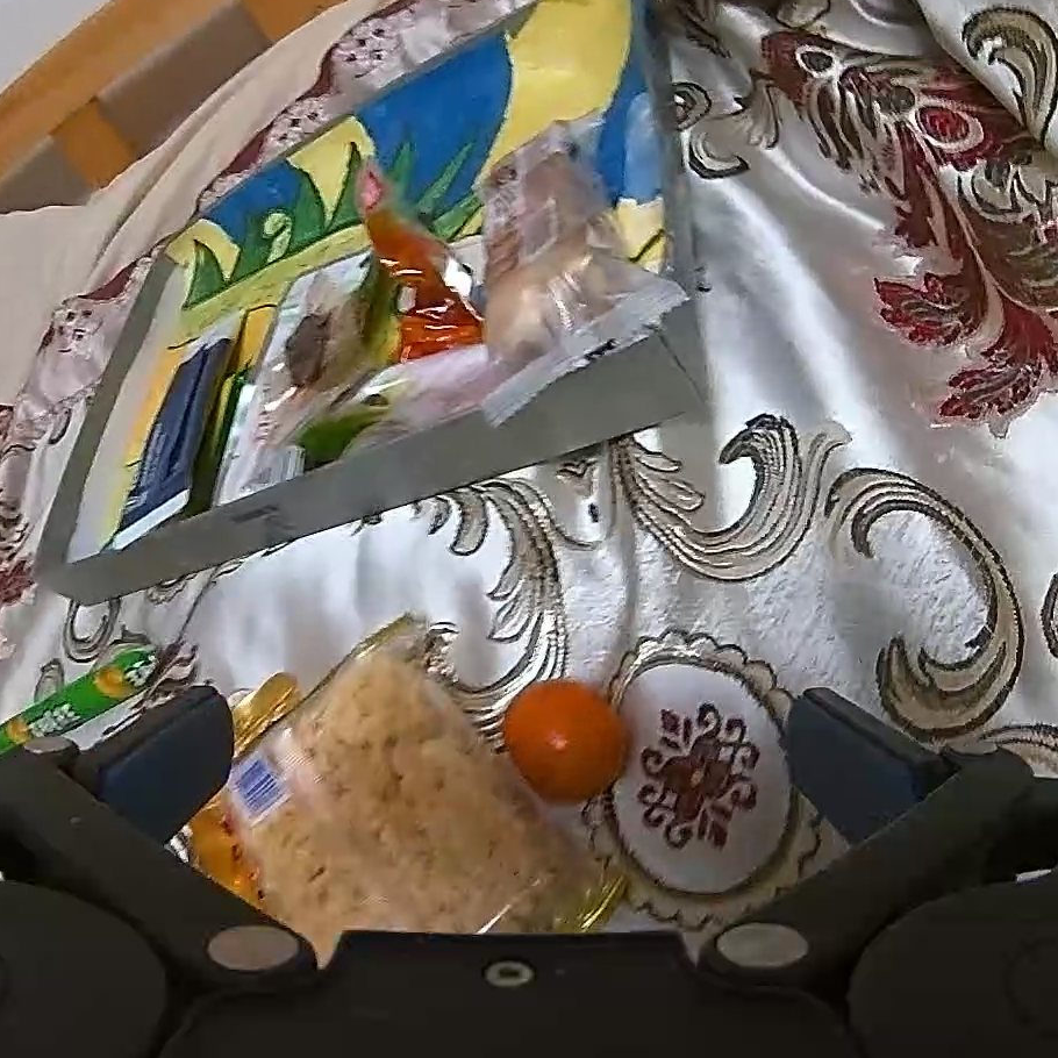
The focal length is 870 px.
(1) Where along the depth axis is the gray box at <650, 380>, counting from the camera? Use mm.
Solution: 237 mm.
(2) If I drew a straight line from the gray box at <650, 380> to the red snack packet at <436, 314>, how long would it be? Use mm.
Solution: 82 mm.
